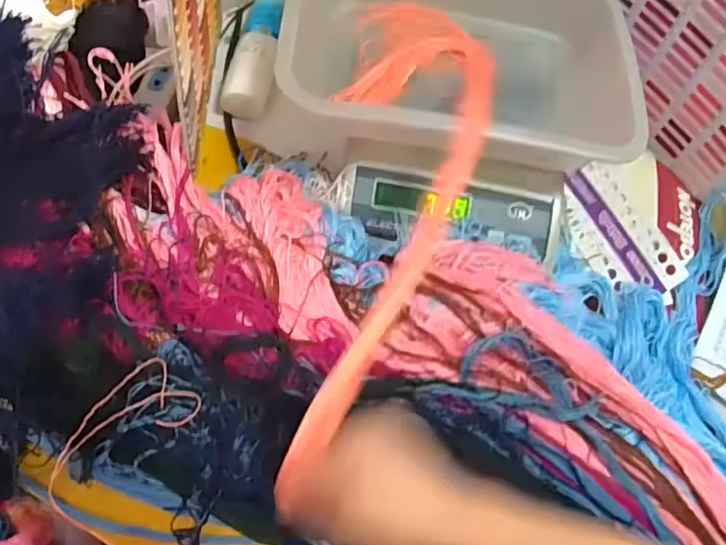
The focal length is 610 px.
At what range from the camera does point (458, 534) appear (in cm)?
30.7

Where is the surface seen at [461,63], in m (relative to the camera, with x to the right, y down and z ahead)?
(0.089, -0.178, 0.500)

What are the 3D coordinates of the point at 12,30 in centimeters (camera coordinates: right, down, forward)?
(-23.7, -18.0, 35.5)

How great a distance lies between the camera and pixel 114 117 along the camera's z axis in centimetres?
41.1

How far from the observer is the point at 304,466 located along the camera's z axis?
335 millimetres

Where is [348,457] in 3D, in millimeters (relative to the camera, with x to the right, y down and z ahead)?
(-6, 102, 327)

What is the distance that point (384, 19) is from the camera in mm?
507

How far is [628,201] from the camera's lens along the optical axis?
0.538 meters

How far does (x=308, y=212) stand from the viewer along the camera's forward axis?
466mm

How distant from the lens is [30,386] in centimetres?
38.3

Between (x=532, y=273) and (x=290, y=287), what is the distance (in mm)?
194

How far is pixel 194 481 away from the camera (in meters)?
0.415

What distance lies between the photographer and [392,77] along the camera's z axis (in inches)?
19.40
